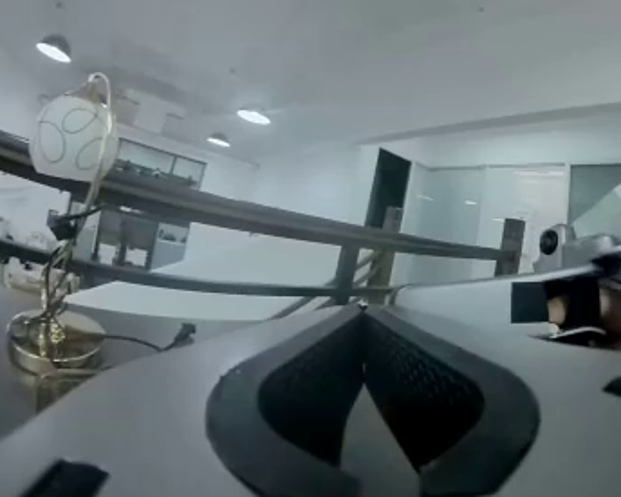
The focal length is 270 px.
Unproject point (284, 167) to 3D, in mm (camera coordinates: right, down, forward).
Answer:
(-594, -1706, 5705)

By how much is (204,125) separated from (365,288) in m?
5.970

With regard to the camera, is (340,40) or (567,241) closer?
(567,241)

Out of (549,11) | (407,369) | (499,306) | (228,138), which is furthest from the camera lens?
(228,138)

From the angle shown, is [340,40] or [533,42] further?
[340,40]

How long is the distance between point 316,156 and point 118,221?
4695 mm

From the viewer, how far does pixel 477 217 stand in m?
3.862

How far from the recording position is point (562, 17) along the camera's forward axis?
1.182 m

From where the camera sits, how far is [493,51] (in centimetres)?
179.8

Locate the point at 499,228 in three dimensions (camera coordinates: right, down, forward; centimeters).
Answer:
(283.7, -17.4, 356.2)

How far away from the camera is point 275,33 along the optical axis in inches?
118.68

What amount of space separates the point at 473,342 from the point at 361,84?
13.387 ft

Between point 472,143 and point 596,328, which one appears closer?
point 596,328

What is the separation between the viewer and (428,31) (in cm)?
239.1

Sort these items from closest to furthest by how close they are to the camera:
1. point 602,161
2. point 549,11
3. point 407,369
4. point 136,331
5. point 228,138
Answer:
point 407,369
point 136,331
point 549,11
point 602,161
point 228,138

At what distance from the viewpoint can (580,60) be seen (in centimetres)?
115.8

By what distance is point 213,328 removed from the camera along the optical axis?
59.1cm

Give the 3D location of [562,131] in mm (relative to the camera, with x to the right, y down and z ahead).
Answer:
(3534, -1471, 2584)

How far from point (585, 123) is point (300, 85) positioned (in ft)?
15.060

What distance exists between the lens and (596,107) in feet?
3.799

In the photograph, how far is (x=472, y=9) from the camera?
187.9 cm

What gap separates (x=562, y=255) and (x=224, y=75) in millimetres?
5277

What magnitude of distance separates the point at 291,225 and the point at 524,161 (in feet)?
13.560
